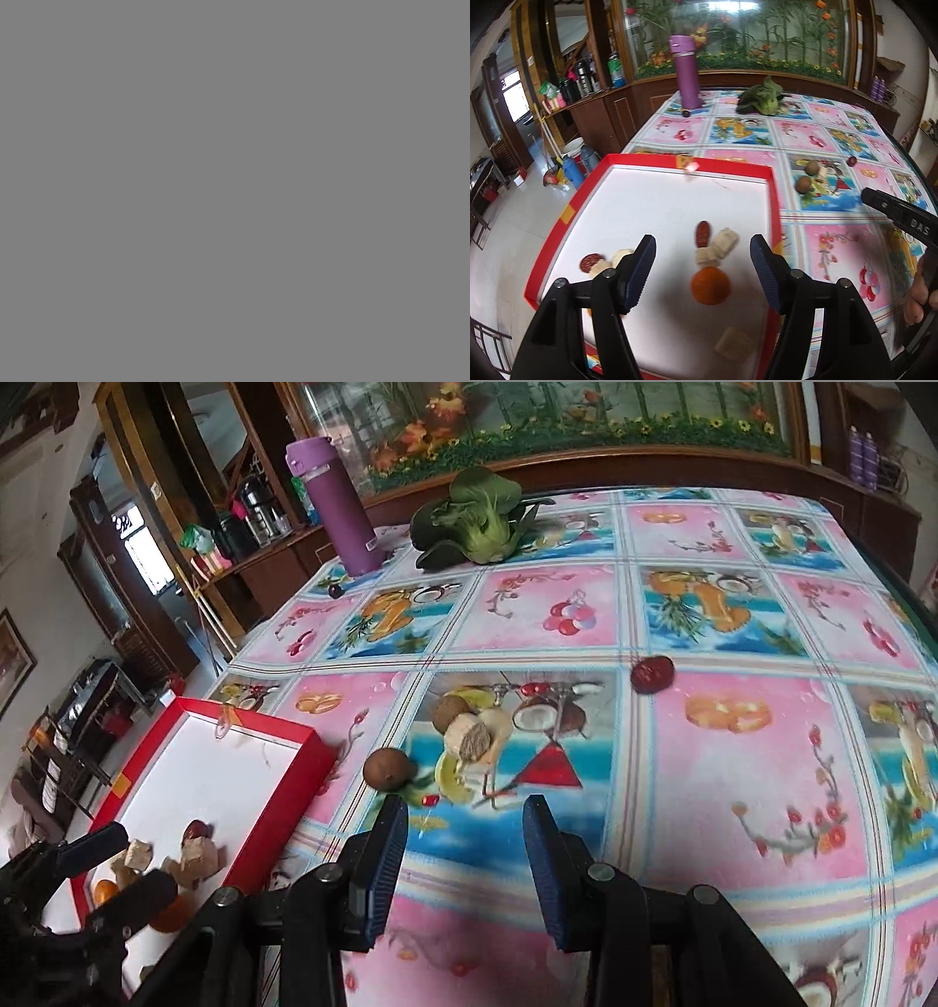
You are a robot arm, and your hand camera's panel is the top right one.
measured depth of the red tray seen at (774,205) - 19.5 cm.
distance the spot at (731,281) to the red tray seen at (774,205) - 9.8 cm.
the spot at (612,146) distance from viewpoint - 142.0 cm.
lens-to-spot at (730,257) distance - 17.5 cm.
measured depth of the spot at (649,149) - 33.3 cm.
